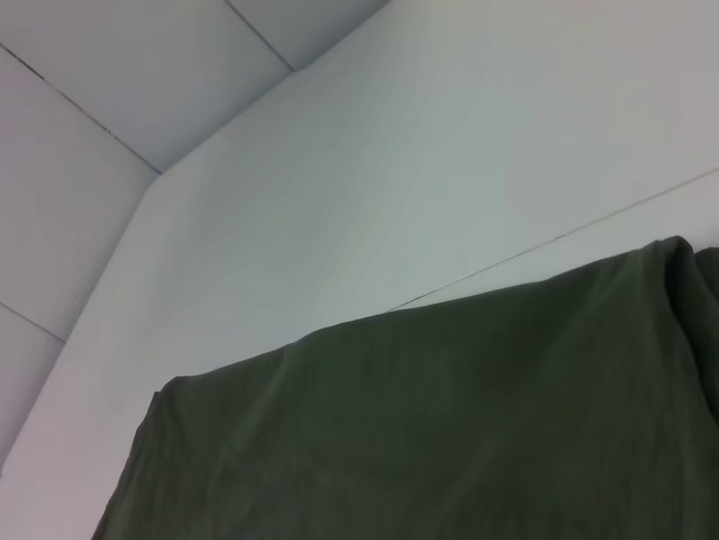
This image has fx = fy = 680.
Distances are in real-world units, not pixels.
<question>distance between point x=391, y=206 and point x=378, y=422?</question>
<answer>22.3 centimeters</answer>
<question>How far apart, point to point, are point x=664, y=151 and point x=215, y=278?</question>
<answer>51.5 centimeters</answer>
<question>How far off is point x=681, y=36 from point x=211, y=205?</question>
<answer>64.8 centimeters</answer>
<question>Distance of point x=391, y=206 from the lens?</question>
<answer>59.2 centimeters</answer>
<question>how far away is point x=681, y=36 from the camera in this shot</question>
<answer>45.9 centimeters</answer>
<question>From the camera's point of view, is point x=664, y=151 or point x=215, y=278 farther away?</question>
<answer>point x=215, y=278</answer>
